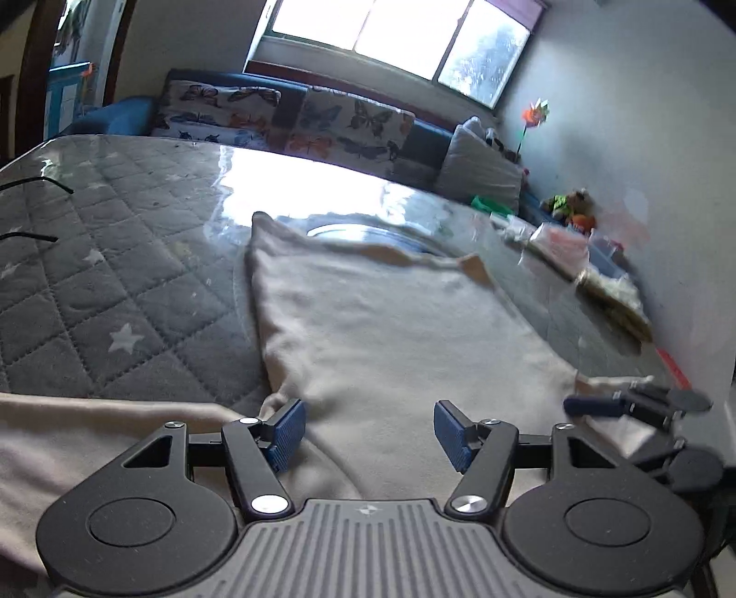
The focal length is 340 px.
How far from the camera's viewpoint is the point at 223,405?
16.7 cm

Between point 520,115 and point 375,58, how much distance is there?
125.4 centimetres

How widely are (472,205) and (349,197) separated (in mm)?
1467

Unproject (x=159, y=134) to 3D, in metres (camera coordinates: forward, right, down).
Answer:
(1.136, -0.941, -0.842)

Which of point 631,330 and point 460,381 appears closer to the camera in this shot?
point 460,381

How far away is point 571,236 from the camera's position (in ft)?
1.865

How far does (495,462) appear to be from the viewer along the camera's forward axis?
0.077m

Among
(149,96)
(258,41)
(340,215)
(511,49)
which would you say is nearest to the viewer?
(340,215)

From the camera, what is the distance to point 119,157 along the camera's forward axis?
0.337 metres

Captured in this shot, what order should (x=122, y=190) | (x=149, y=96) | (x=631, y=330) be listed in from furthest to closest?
(x=149, y=96), (x=631, y=330), (x=122, y=190)

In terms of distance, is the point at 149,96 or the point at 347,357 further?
the point at 149,96

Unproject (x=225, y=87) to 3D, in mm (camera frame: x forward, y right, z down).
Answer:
(1283, -721, -1167)

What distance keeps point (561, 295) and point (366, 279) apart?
360 mm

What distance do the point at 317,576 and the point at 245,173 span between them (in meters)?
0.467

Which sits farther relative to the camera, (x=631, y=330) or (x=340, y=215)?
(x=631, y=330)

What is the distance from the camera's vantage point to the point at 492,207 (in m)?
1.757

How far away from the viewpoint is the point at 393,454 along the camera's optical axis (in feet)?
0.574

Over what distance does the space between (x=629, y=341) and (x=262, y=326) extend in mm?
604

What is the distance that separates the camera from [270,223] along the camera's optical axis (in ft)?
0.968

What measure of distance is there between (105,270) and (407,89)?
268.2 cm

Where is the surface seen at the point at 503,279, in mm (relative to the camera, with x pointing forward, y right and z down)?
(433, 177, -59)

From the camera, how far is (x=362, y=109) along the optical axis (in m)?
1.534

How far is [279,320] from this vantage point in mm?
216
